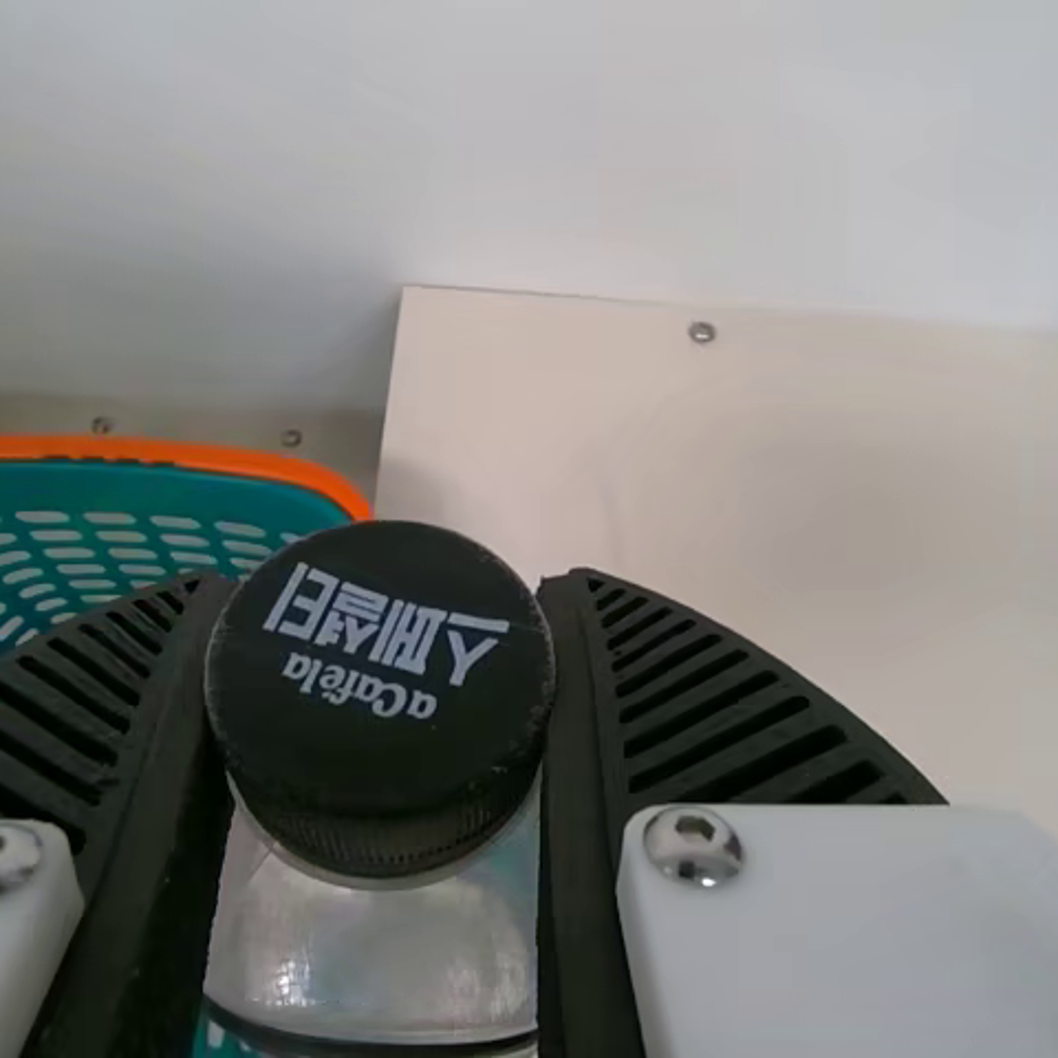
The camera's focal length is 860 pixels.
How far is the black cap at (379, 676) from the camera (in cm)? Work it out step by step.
True size ≈ 4.1 cm
Edges: (379, 523), (379, 876)
Size in pixels = 876 - 523 = 353 px
Distance from the camera = focal length · true size / size in pixels = 860 · 4.1 / 353 = 10.0 cm
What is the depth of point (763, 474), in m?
0.445
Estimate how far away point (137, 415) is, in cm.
62.4
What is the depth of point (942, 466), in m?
0.448
